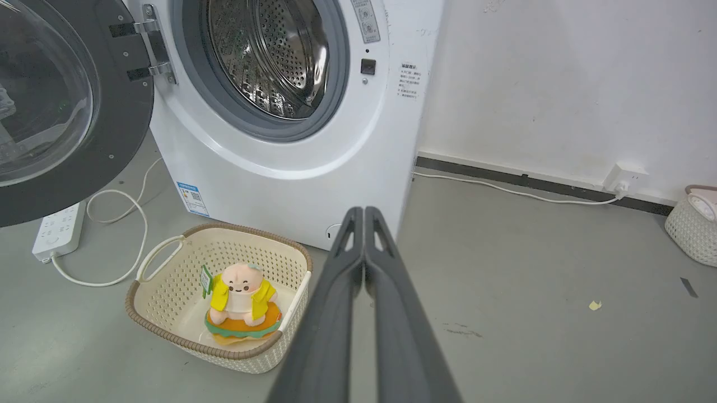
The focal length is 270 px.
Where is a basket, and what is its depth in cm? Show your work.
Pixel: (165, 304)
Edges: (194, 355), (245, 227)
Size in pixels = sqrt((245 - 194)^2 + (355 - 227)^2) = 138 px
True size: about 25.7 cm
Depth = focal length * true size / size in pixels = 270 * 25.7 / 138 = 50.3 cm
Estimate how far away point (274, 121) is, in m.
0.57
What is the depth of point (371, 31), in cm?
38.9
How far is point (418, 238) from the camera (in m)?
0.80
